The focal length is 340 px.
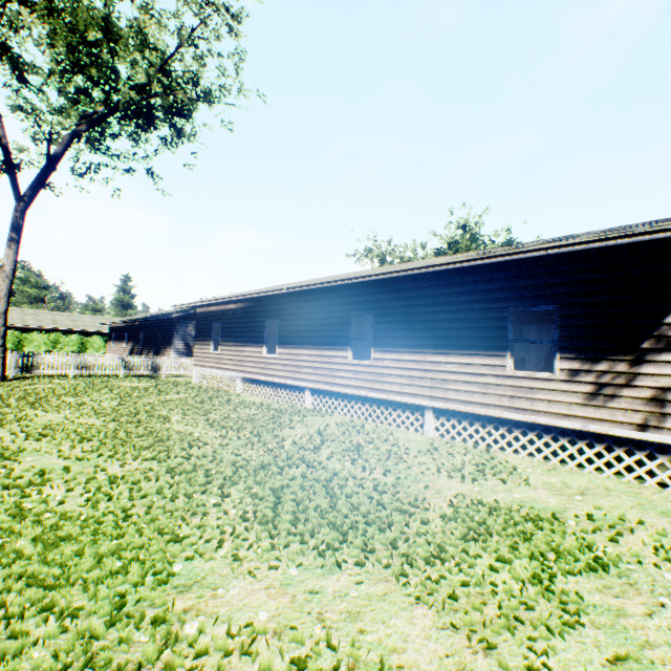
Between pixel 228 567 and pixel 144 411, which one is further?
pixel 144 411

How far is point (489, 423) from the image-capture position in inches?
323

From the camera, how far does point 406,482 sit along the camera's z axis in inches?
228

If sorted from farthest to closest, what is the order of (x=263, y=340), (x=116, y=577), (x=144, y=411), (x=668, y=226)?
(x=263, y=340) > (x=144, y=411) > (x=668, y=226) > (x=116, y=577)

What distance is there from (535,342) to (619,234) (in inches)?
103

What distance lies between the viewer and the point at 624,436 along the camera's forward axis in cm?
646

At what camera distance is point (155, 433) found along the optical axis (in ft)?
26.5

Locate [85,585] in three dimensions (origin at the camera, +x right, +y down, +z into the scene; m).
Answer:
(-2.18, 2.18, 2.93)

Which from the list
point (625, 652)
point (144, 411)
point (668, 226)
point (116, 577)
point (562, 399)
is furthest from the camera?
point (144, 411)

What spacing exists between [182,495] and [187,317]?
82.5 feet

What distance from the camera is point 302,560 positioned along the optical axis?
3492 mm

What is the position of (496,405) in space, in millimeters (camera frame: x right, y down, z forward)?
(3852, 1669, 8031)

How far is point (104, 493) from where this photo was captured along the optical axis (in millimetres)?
4734

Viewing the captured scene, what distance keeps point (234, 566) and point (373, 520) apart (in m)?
1.80

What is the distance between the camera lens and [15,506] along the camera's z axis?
422cm

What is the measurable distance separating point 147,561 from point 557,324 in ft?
26.7

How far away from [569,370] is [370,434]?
4881 mm

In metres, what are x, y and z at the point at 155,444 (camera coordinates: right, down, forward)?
(-3.67, 2.21, 6.85)

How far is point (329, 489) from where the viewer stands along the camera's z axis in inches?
207

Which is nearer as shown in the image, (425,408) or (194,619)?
(194,619)

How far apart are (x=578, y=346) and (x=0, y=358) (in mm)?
22534

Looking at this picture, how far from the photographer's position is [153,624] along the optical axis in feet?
8.51

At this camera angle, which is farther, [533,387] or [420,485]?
[533,387]
